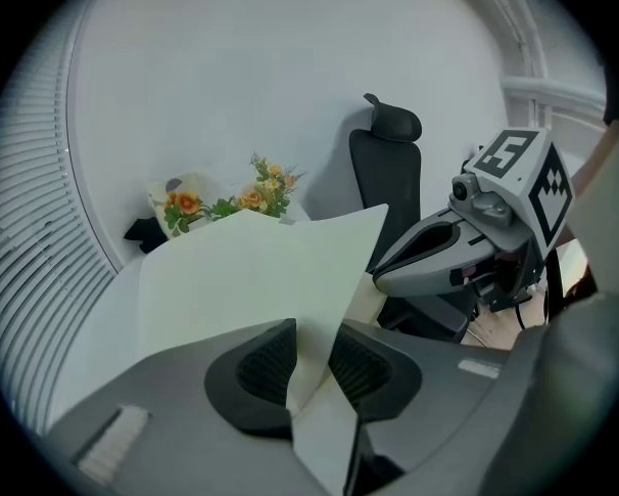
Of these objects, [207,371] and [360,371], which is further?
[360,371]

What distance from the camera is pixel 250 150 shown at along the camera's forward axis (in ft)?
1.536

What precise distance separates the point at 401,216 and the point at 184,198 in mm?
760

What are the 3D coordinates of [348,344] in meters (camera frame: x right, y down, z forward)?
(0.023, 0.057, 0.081)

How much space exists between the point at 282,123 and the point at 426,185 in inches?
31.45

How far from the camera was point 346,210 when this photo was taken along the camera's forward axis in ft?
2.278

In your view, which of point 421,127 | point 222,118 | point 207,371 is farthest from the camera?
point 421,127

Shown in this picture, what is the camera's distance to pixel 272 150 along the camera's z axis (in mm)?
488

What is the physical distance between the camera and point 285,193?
420mm

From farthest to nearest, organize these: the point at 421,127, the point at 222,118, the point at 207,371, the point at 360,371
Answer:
the point at 421,127 > the point at 222,118 > the point at 360,371 > the point at 207,371

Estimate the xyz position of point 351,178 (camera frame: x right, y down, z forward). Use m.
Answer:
(0.184, -0.303, 0.621)

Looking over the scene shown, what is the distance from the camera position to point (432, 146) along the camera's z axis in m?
0.593

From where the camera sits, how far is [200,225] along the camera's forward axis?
12.81 inches

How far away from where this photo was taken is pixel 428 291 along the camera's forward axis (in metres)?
0.101

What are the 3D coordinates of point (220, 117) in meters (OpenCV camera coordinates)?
(-0.300, -0.432, 0.375)

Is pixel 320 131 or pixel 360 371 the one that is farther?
pixel 320 131

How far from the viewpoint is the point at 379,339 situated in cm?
7.2

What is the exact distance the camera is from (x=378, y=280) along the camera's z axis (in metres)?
0.125

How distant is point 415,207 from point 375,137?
0.400 metres

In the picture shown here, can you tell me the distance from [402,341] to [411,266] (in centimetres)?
6.5

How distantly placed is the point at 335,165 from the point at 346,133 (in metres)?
0.137

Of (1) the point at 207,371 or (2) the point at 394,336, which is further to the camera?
(2) the point at 394,336

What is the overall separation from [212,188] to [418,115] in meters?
0.977
